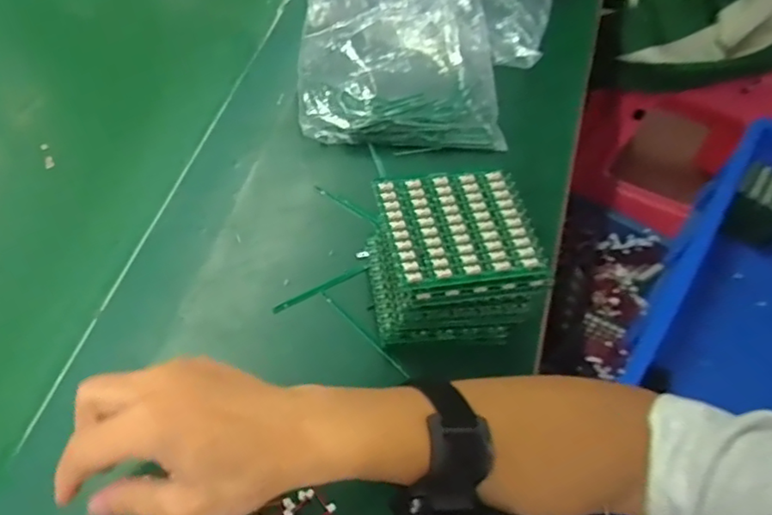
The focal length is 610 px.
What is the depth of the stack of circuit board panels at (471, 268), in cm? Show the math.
Edges: (368, 263), (549, 263)
Real size ≈ 11.9 cm
Size in pixels = 549 - 368 = 181 px
Distance from the camera = focal length × real size / size in pixels = 610 × 11.9 / 181 = 40.1 cm
